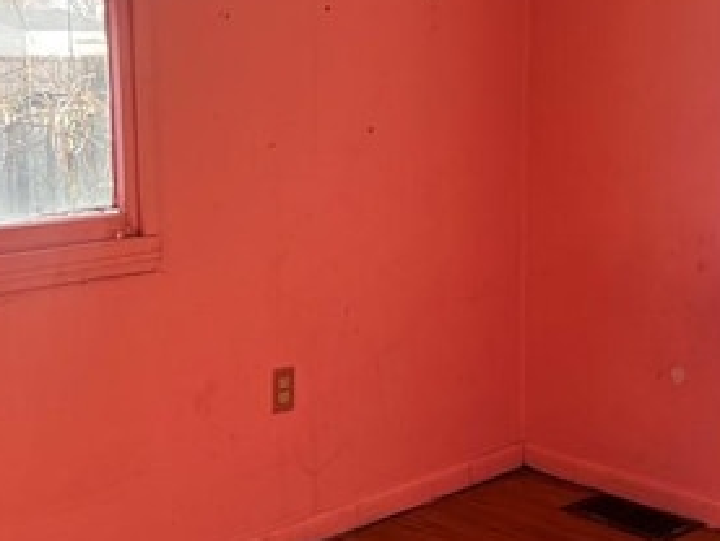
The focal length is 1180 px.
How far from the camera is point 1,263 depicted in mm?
2633

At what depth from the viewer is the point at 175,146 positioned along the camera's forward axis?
2899 mm

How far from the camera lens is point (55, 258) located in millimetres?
2719

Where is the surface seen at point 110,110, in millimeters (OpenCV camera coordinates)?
(-593, -381, 2794)

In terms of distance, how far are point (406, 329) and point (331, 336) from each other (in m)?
0.30

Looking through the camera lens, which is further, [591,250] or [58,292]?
[591,250]

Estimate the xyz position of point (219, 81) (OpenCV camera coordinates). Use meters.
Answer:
(-0.35, -0.48, 2.96)

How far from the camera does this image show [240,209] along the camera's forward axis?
3070mm

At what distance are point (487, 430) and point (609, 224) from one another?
0.79 m

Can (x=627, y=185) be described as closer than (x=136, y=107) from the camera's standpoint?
No

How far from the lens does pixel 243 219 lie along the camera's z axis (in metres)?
3.08

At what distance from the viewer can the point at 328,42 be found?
3.20 metres

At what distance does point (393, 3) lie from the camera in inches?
132

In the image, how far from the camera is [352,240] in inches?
132

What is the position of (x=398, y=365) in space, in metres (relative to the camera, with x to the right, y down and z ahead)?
(0.12, 0.28, 3.54)

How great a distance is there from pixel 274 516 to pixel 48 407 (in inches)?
31.1

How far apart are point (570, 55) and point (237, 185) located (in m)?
1.20

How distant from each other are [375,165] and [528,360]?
37.3 inches

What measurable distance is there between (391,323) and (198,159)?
0.86 m

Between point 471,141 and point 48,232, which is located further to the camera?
point 471,141

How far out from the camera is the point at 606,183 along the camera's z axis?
3.57 m
